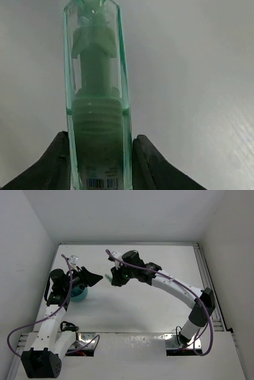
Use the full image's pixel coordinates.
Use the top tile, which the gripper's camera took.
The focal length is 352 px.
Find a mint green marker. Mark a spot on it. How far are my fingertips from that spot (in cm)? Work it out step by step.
Where the fingertips would meet: at (103, 141), depth ≈ 14.9 cm
Mint green marker: at (99, 99), depth ≈ 13.1 cm
Forward = object depth - fingertip depth = 13.1 - 14.9 = -1.8 cm
Right of the fingertips ≈ -0.1 cm
Down from the fingertips ≈ -1.8 cm
Distance = √(forward² + right² + down²) = √((-1.8)² + (-0.1)² + (-1.8)²) = 2.5 cm
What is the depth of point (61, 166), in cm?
10.7
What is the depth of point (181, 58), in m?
0.367
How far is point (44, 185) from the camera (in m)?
0.090
